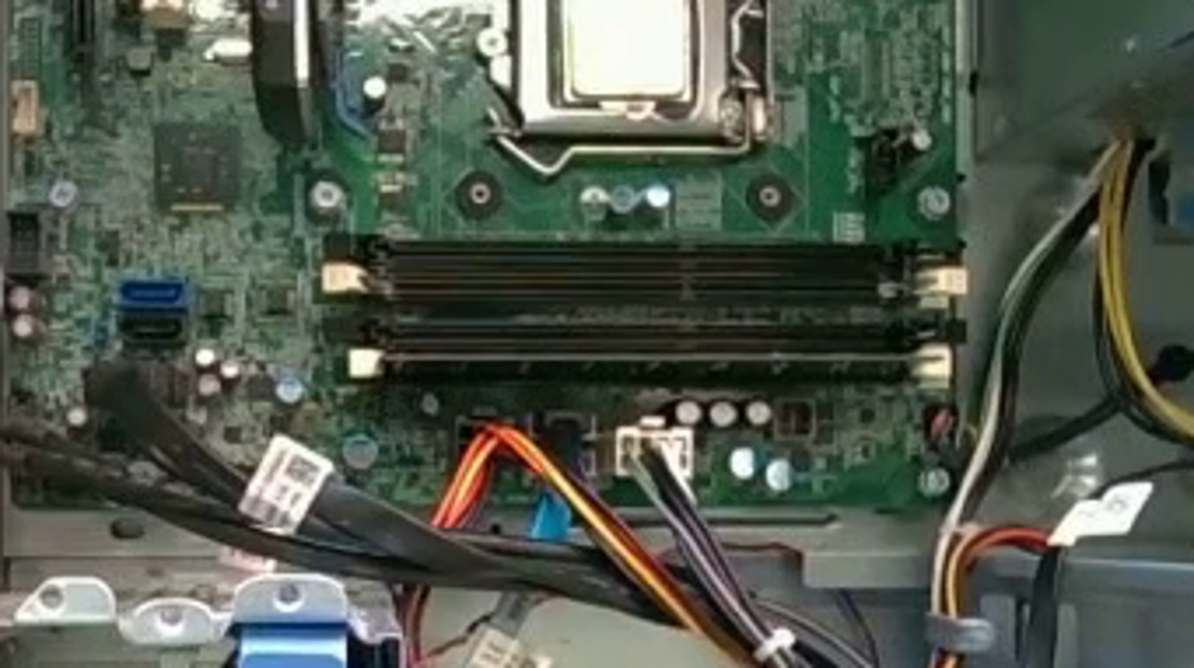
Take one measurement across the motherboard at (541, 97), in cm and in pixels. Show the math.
Real size ≈ 24.2 cm
Edges: (12, 97), (954, 97)
Size in pixels = 954 - 12 = 942 px
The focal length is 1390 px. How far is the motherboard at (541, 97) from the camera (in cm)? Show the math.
Distance from the camera = focal length * real size / size in pixels = 1390 * 24.2 / 942 = 35.7 cm
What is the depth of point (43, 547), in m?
0.357
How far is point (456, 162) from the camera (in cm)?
35.4
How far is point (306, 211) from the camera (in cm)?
35.2
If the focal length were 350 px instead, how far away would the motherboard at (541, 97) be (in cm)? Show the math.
Distance from the camera = focal length * real size / size in pixels = 350 * 24.2 / 942 = 9.0 cm
